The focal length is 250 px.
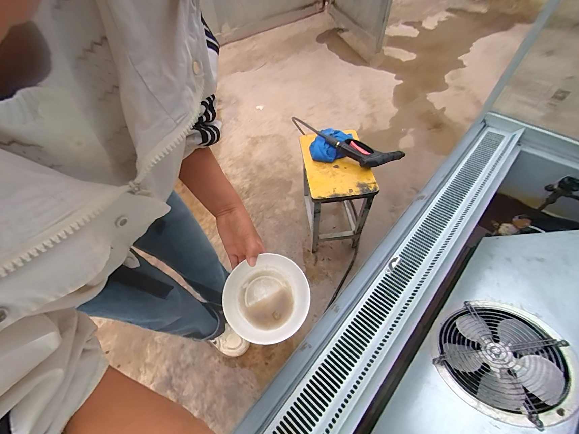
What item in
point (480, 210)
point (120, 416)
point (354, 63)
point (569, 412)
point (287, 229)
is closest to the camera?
point (120, 416)

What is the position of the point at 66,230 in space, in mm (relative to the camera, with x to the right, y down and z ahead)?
(-143, 9, 163)

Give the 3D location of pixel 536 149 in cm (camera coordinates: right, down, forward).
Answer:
(77.2, -21.0, 79.5)

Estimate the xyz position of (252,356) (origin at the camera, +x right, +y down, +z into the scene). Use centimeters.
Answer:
(-14.7, 55.3, 101.1)

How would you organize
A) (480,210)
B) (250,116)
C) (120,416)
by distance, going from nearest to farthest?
1. (120,416)
2. (480,210)
3. (250,116)

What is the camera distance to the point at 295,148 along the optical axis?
1672 mm

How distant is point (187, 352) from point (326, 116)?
159.5cm

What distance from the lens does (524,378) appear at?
1.611 ft

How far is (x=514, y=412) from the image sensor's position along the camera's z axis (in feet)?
1.496

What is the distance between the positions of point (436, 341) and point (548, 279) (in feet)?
1.013

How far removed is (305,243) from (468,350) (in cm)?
80.0

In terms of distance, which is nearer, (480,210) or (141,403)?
(141,403)

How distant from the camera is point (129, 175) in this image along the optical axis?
27.4 cm

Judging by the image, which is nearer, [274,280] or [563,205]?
[274,280]

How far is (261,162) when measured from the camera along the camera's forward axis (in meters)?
1.606

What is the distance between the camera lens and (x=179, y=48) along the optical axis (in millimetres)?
200

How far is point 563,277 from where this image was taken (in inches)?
23.28

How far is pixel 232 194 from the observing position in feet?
1.519

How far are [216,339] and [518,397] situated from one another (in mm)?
891

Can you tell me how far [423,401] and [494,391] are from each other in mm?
129

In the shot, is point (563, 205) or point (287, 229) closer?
point (563, 205)

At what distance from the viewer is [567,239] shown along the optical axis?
63.2cm

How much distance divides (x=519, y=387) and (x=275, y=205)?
1095 millimetres
